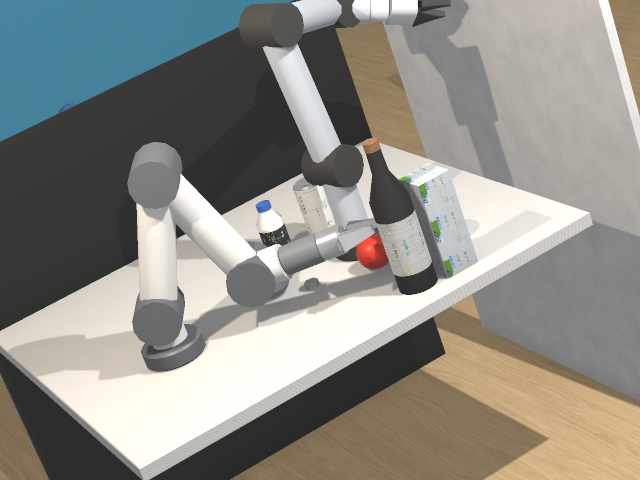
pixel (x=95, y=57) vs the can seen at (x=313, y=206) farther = Pixel (x=95, y=57)
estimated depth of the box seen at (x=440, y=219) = 314 cm
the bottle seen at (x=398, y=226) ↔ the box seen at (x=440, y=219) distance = 9 cm
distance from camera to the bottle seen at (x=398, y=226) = 311 cm
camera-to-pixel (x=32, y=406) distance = 373 cm
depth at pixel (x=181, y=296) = 325 cm
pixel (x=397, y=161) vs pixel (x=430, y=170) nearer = Pixel (x=430, y=170)
